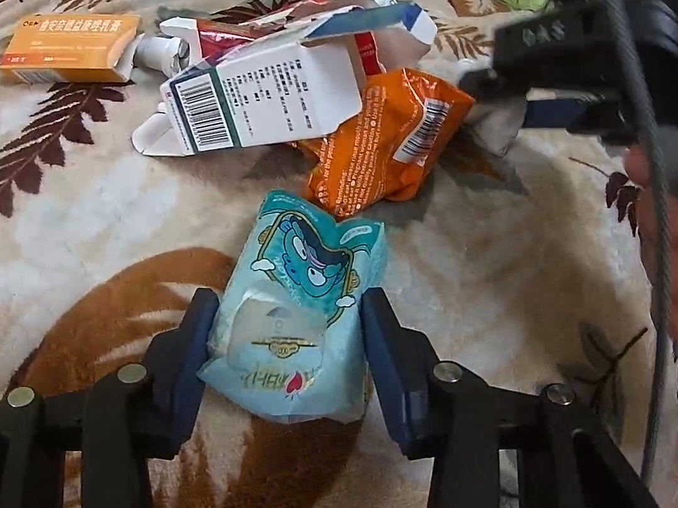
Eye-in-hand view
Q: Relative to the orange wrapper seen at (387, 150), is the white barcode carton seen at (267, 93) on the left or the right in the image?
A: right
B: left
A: B
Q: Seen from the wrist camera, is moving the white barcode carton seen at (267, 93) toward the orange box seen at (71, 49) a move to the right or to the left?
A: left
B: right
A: A
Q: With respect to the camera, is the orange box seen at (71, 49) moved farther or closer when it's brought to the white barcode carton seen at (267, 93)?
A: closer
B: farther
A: A
